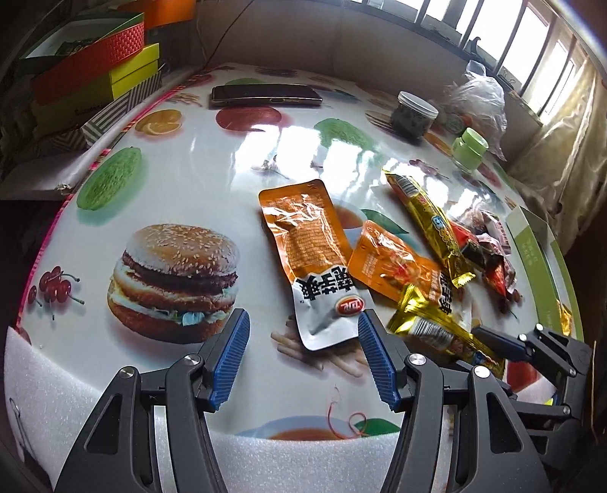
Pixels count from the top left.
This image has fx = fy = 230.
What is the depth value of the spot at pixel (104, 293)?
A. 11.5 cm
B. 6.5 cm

A

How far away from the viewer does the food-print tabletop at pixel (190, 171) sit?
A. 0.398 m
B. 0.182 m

B

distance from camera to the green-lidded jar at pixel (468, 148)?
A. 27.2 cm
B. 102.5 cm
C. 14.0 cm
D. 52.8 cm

A

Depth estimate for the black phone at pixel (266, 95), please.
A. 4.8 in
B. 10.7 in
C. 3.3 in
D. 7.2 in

B

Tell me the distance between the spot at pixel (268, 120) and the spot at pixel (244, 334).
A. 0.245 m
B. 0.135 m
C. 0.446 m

A

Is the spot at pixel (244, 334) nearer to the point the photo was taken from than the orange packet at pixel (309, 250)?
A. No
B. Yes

B

